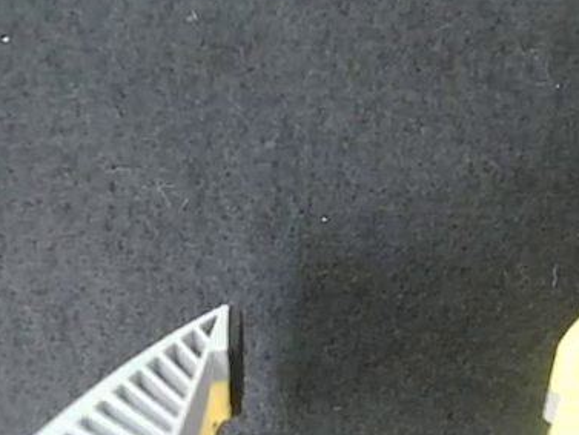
Input: Point to a black tabletop. Not visible? Then just say "missing".
Output: x=258, y=45
Input: camera to the surface at x=83, y=131 distance pls
Reply in plain English.
Output: The camera is 5.7 inches from the surface at x=83, y=131.
Input: is the camera less than 10 inches away from the surface at x=85, y=34
Output: Yes.
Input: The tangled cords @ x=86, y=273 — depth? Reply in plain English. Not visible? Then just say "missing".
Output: missing
